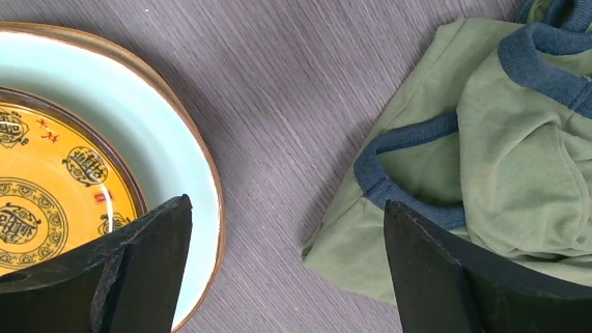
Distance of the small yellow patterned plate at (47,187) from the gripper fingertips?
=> 14.5 centimeters
